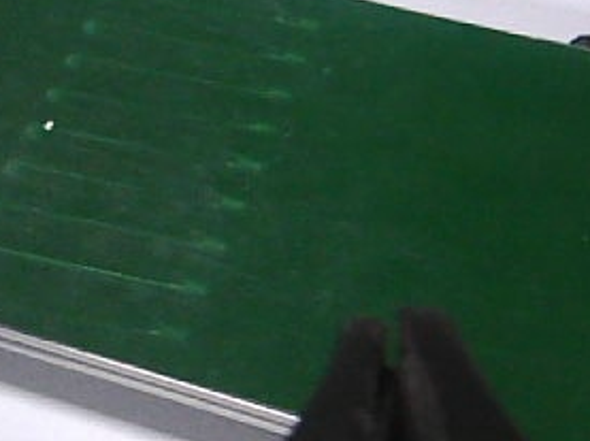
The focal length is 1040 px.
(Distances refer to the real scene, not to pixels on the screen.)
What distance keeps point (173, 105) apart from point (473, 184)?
4.09 inches

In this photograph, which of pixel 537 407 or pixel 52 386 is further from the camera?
pixel 52 386

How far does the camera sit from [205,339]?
0.315 meters

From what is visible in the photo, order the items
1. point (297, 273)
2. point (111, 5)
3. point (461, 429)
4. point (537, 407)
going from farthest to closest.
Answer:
point (111, 5), point (297, 273), point (537, 407), point (461, 429)

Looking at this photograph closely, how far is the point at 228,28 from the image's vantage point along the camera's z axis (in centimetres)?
36.3

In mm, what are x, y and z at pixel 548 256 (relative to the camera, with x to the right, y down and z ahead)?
(77, 11, 312)

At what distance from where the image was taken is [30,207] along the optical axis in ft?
1.121

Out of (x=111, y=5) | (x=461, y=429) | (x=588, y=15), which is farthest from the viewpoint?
(x=588, y=15)

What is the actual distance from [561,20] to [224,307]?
0.680 ft

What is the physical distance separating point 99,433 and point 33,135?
10.6 cm

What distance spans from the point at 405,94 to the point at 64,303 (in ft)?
0.409

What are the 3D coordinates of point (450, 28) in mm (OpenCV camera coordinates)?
(53, -66, 352)

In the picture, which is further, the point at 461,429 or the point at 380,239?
the point at 380,239

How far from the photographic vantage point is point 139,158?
1.131ft

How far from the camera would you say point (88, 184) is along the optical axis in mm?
343

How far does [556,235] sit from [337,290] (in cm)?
6.9

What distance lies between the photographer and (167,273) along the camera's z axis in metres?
0.326

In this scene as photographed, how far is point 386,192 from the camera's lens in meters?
0.328

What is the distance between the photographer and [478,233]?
31.9 centimetres

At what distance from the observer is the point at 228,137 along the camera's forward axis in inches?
13.55

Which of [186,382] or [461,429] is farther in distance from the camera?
[186,382]

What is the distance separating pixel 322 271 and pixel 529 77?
0.096 metres

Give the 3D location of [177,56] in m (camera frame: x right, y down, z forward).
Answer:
(-0.040, -0.056, 0.360)
